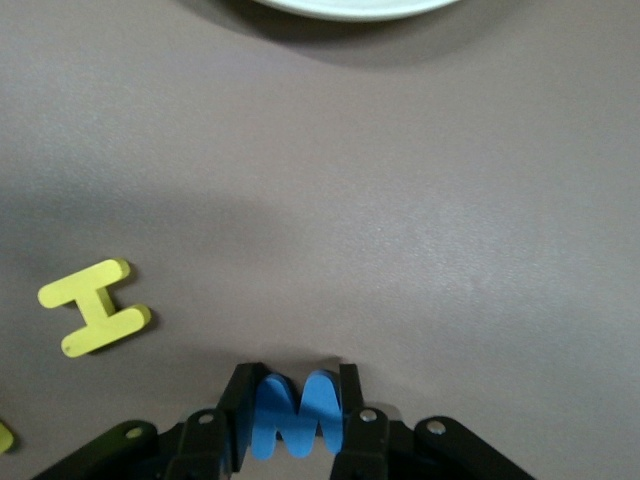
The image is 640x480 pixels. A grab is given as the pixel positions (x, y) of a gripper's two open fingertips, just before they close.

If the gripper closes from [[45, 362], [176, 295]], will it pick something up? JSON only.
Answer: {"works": true}

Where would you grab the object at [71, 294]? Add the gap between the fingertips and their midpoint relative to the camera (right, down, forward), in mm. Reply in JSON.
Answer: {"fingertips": [[34, 333], [165, 277]], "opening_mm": 54, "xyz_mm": [-87, 25, 151]}

